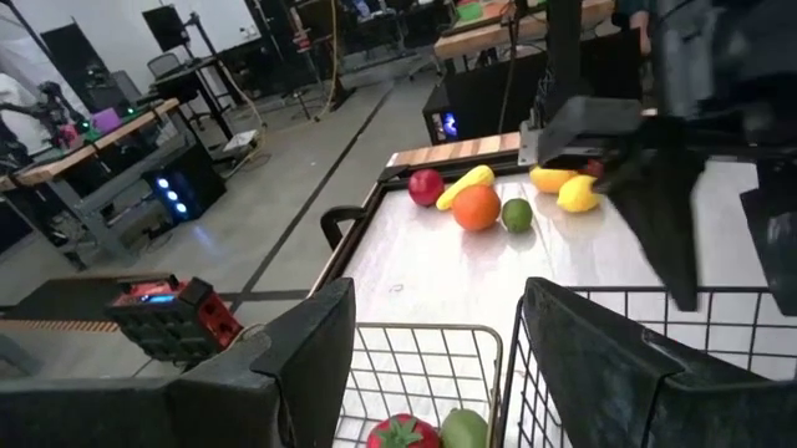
Input: What is the true 3D distance from the yellow lemon at 577,199 to the orange fruit at 477,203? Report lengths in cm. Answer in JSON.
Output: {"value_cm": 14.6}
Input: Before I do anything, I need to know how wide the orange fruit at 477,203 is. Report lengths in cm. Answer in JSON.
Output: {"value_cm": 7.4}
